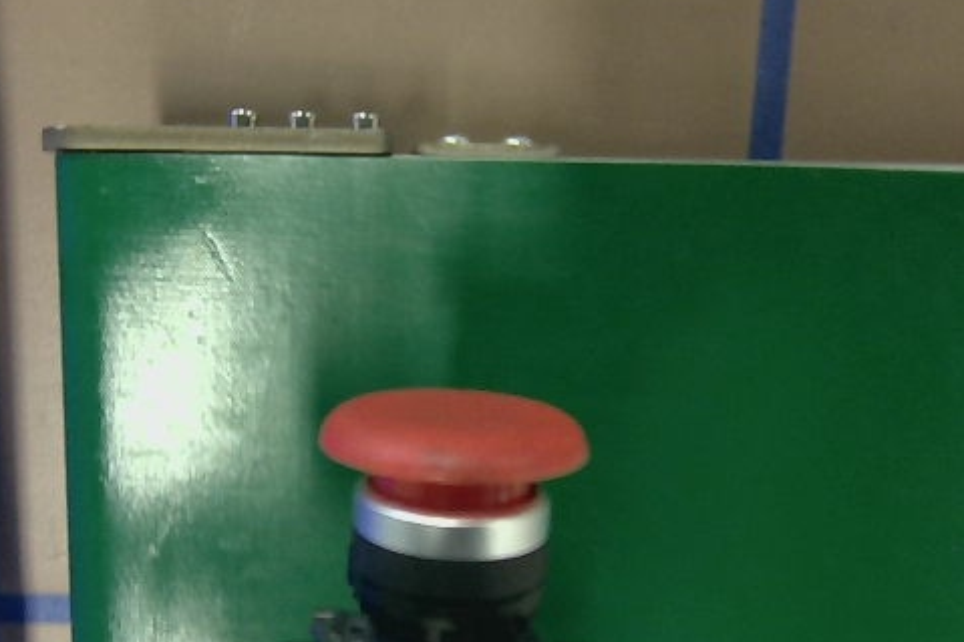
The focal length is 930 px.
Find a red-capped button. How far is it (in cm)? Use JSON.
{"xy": [441, 449], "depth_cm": 12.7}
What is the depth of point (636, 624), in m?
0.23
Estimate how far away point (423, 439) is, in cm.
12.9
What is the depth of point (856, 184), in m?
0.21
